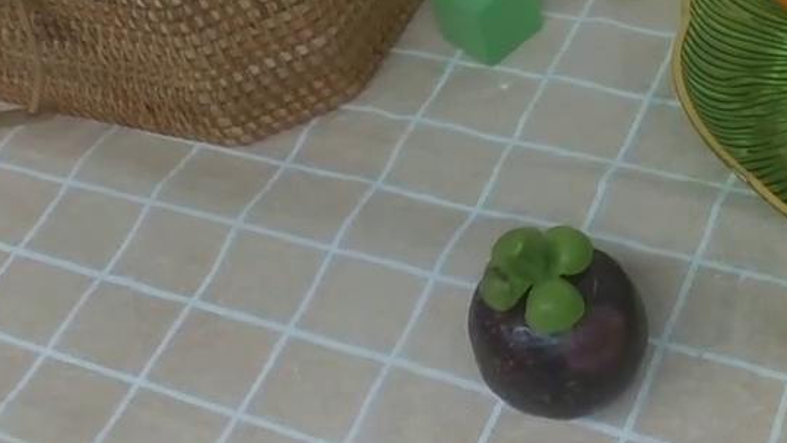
Could a parallel gripper set to 10 centimeters close around the mangosteen at pixel x=557, y=310? (Y/N)
Y
